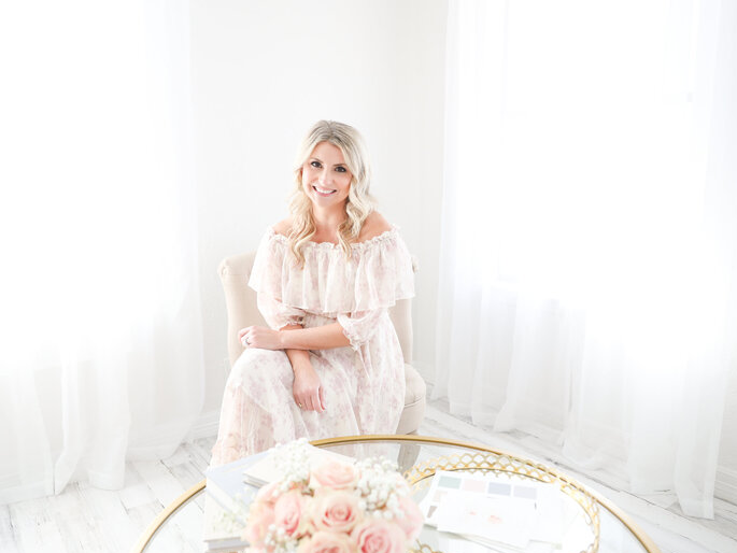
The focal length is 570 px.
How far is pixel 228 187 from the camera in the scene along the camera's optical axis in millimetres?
2499

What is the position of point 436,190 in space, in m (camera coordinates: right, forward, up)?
(0.36, 3.02, 0.46)

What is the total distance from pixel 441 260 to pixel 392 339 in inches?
39.8

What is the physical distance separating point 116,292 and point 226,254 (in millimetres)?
516

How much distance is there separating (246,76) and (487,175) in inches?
45.7

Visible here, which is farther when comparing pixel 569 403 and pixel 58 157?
pixel 569 403

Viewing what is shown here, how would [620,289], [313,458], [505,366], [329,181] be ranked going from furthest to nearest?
[505,366] → [620,289] → [329,181] → [313,458]

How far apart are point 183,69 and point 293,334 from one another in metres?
1.20

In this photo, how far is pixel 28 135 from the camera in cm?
195

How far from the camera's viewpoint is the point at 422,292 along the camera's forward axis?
3.18 meters

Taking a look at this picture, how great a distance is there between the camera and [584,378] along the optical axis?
2.27 metres

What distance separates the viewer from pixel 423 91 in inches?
118

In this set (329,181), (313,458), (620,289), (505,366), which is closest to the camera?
(313,458)

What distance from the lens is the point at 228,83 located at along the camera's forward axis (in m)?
2.44

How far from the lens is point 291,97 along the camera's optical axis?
264 centimetres

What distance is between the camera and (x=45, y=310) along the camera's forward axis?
207cm

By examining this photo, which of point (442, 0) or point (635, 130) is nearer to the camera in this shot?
point (635, 130)

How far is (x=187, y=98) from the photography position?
2.24m

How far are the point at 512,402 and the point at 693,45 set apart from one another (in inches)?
61.6

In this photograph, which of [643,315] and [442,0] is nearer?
[643,315]

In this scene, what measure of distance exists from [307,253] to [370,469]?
1.11 meters

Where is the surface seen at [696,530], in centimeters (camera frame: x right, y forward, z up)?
(108, 188, -84)

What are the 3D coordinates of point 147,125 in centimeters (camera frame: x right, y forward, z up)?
(-84, 215, 58)
